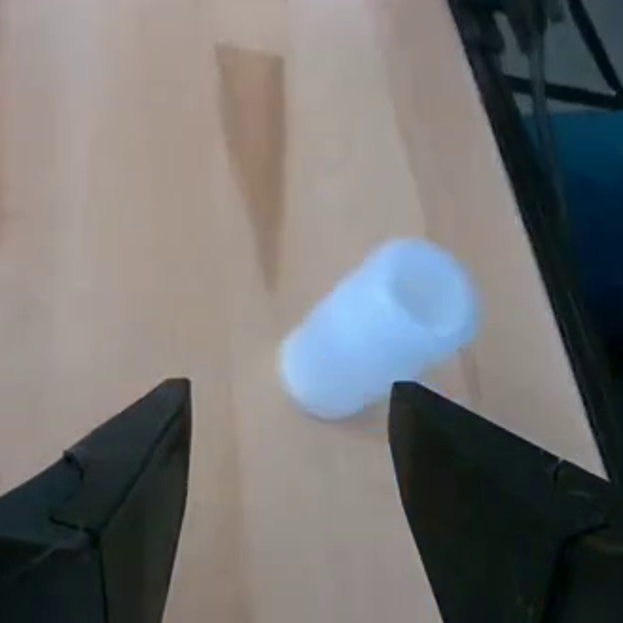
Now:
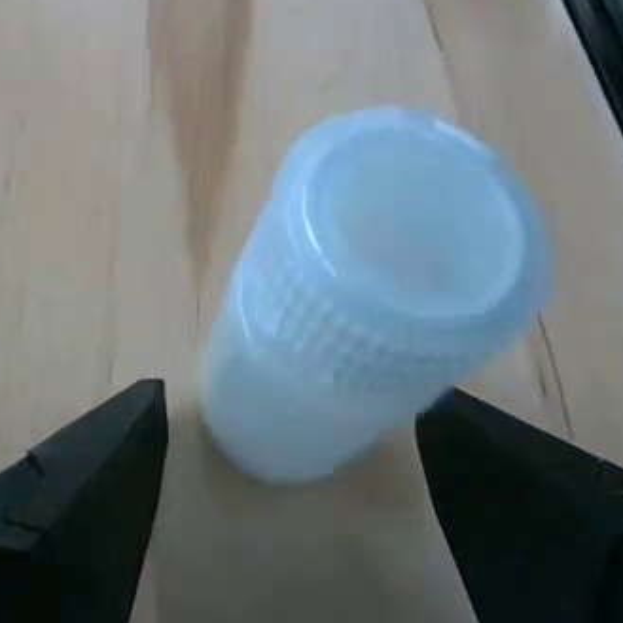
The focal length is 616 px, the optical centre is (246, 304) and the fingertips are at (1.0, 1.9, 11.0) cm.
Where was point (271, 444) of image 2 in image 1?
[323, 394]
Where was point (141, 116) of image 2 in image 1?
[224, 189]
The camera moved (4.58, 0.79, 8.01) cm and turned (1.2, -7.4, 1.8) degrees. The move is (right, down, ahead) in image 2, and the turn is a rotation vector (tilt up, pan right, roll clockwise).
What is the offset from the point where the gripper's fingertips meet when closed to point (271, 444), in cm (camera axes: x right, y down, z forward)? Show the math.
Match in image 1: (323, 394)
Lens distortion: small
Without the rotation = (323, 394) rotated by (-1.2, 7.4, -1.8) degrees = (409, 406)
Parallax in x = 409 - 271 = 138 px
Pixels from centre = 409 - 246 = 163 px
Depth = (focal length · move right - pixels from centre · move ahead) / parallax = (616 · 4.58 - 163 · 8.01) / 138 = (2821.28 - 1305.63) / 138 = 1515.65 / 138 = 11.0 cm
Right of the camera = (x - centre x) · depth / focal length = (271 - 246) · 11.0 / 616 = 0.4 cm
Down from the camera = (y - centre y) · depth / focal length = (444 - 304) · 11.0 / 616 = 2.5 cm
From the fingertips = (right, down, depth) - fingertips = (0.4, 2.5, 11.0) - (1.0, 1.9, 11.0) = (-0.6, 0.6, 0.0) cm
Between the fingers? yes
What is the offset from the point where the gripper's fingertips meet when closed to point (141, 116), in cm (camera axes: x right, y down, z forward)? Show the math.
Match in image 1: (224, 189)
Lens distortion: small
Without the rotation = (224, 189) rotated by (-1.2, 7.4, -1.8) degrees = (300, 201)
Parallax in x = 300 - 141 = 159 px
Pixels from centre = 300 - 246 = 54 px
Depth = (focal length · move right - pixels from centre · move ahead) / parallax = (616 · 4.58 - 54 · 8.01) / 159 = (2821.28 - 432.54) / 159 = 2388.74 / 159 = 15.0 cm
Right of the camera = (x - centre x) · depth / focal length = (141 - 246) · 15.0 / 616 = -2.6 cm
Down from the camera = (y - centre y) · depth / focal length = (116 - 304) · 15.0 / 616 = -4.6 cm
From the fingertips = (right, down, depth) - fingertips = (-2.6, -4.6, 15.0) - (1.0, 1.9, 11.0) = (-3.6, -6.5, 4.0) cm
Between the fingers? no
